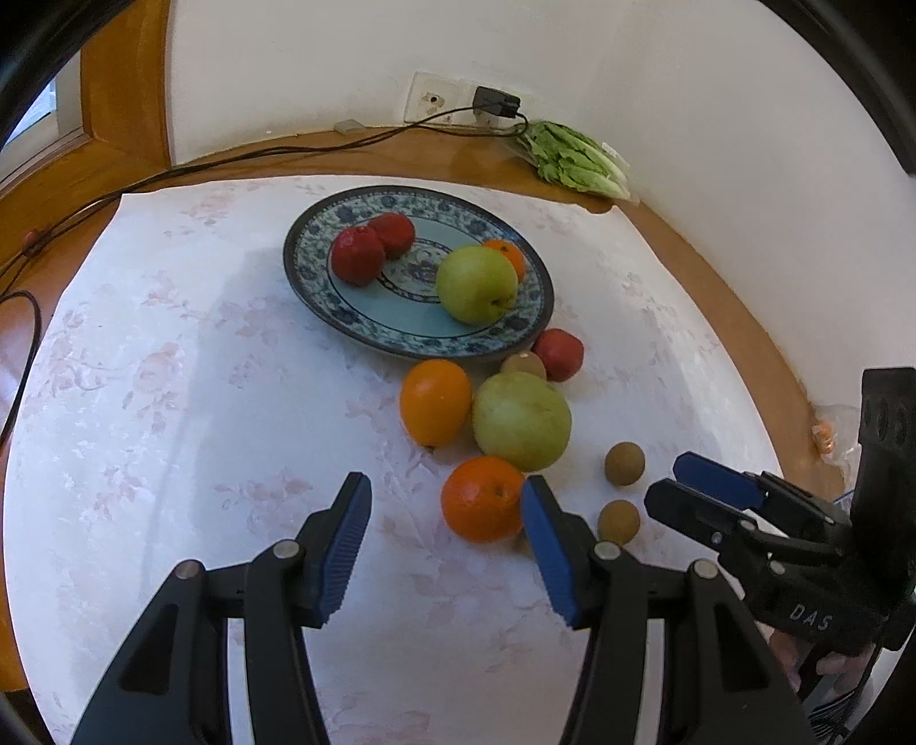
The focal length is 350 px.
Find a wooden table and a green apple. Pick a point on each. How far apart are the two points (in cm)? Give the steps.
Wooden table: at (733, 321), depth ≈ 39.6 cm
Green apple: at (477, 284), depth ≈ 17.1 cm
Difference in the image plane ≈ 43.5 cm
Depth difference = 39.6 - 17.1 = 22.5 cm
Total distance = √(difference in the image plane² + depth difference²) = √(43.5² + 22.5²) = 49.0 cm
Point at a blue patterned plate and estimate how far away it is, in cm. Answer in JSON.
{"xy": [312, 281], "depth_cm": 18.3}
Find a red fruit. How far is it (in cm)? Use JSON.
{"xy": [559, 354], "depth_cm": 18.4}
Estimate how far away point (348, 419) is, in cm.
15.7
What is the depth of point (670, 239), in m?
0.48
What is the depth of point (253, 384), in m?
0.15
